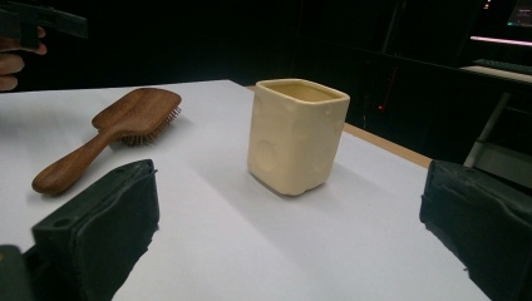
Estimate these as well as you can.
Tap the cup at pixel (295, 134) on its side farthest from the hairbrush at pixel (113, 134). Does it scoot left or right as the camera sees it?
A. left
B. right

A. left

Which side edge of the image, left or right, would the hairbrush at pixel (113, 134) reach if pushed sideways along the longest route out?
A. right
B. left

A. right

